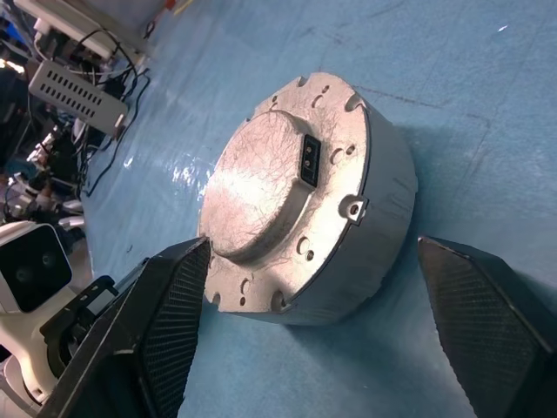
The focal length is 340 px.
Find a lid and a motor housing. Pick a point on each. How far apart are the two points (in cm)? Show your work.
Lid: at (269, 183), depth ~ 11.2 cm
Motor housing: at (365, 252), depth ~ 10.3 cm
Offset across the image ~ 3.6 cm
Depth offset = 11.2 - 10.3 = 0.9 cm
Distance = sqrt(offset across the image**2 + depth offset**2) = sqrt(3.6**2 + 0.9**2) = 3.7 cm
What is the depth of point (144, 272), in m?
0.076
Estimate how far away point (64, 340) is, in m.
0.184
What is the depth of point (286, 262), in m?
0.103
